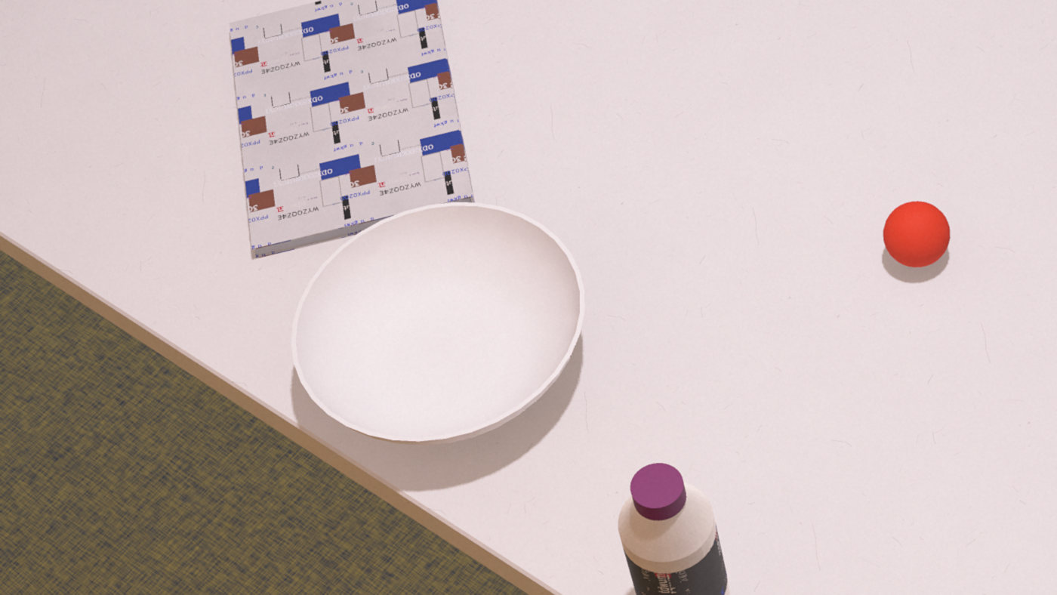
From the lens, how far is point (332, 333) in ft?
4.946

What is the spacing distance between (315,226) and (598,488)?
302mm

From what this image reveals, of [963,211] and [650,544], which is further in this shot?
[963,211]

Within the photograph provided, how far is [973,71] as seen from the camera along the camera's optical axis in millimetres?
1577

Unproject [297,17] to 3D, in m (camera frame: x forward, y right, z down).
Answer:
(1.718, -0.174, -0.210)

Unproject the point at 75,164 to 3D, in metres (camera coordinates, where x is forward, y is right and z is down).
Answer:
(1.680, -0.333, -0.097)

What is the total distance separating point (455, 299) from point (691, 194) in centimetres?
17.6

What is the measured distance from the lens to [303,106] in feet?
5.441

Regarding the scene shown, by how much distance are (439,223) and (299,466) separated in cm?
88.2

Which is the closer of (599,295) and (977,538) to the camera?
(977,538)

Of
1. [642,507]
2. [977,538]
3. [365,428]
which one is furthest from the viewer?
[365,428]

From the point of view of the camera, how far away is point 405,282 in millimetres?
1535

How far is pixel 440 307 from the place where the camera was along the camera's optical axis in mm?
1527

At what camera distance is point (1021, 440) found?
1386mm

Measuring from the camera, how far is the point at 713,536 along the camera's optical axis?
1.296 meters

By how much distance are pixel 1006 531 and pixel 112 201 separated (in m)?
0.688

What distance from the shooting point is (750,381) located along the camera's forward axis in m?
1.449
